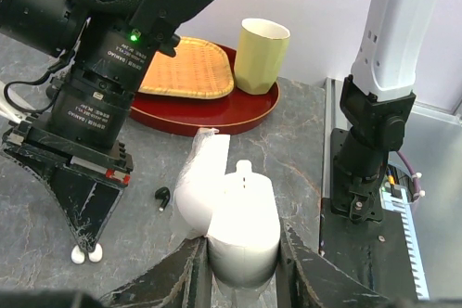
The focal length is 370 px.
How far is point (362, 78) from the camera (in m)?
0.433
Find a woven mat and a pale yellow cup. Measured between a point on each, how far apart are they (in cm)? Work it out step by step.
Woven mat: pixel (181, 68), depth ≈ 65.0 cm
Pale yellow cup: pixel (262, 56), depth ≈ 59.9 cm
Difference across the image ≈ 14.3 cm
Depth difference = 65.0 - 59.9 = 5.1 cm
Distance = √(difference across the image² + depth difference²) = √(14.3² + 5.1²) = 15.2 cm
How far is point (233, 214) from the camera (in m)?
0.118
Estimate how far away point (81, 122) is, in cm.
28.8
